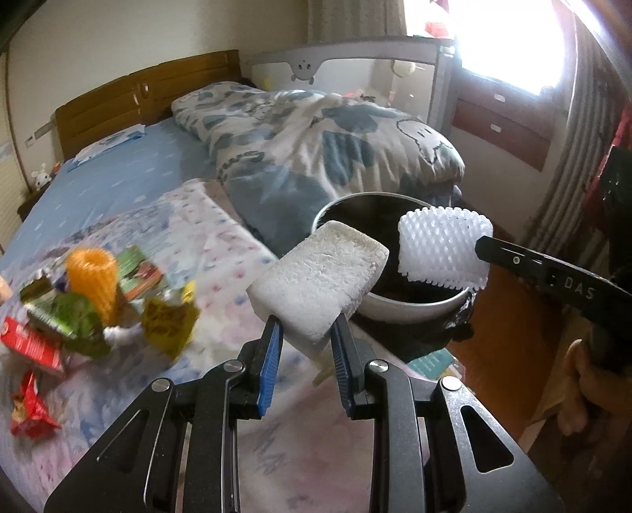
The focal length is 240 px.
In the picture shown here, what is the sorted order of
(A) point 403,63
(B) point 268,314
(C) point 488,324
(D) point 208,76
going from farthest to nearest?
1. (D) point 208,76
2. (C) point 488,324
3. (A) point 403,63
4. (B) point 268,314

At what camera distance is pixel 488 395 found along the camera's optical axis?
2.103ft

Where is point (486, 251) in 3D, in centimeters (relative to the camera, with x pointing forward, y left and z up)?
(13.6, -12.7, 0.5)

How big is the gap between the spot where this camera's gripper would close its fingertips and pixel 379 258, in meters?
0.057

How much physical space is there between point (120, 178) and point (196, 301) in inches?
35.25

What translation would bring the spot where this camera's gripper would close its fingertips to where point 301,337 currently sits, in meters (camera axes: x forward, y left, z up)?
(-0.022, 0.001, -0.001)

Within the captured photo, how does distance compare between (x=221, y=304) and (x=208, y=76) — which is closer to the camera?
(x=221, y=304)

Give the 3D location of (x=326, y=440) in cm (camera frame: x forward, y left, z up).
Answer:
(13.2, -1.5, -12.4)

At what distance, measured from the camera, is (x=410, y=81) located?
67.2 cm

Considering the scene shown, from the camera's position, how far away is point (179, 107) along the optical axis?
144.2cm

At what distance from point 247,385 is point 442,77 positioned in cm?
94.2

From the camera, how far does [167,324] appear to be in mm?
159

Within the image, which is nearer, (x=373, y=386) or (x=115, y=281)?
(x=373, y=386)

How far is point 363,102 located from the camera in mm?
659

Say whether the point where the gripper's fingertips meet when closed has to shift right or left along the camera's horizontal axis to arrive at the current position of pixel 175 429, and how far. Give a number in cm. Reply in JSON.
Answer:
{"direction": "left", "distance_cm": 4.1}

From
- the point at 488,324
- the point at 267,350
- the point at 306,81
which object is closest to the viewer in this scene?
the point at 267,350

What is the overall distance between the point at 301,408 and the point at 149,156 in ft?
3.847

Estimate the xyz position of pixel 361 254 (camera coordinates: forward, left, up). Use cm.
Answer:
(13.9, -3.3, 0.3)

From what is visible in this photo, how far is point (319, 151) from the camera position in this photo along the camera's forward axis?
0.427 m

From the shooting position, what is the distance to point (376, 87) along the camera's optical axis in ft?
2.671

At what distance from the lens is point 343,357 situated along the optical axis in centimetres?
8.5

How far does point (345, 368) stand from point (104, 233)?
1.464ft

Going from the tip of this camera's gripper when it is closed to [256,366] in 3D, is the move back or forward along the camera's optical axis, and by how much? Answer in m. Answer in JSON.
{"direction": "back", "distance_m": 0.052}

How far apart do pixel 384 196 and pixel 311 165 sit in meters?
0.145

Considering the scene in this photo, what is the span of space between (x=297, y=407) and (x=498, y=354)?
43.14 inches

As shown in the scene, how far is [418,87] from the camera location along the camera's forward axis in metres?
0.656
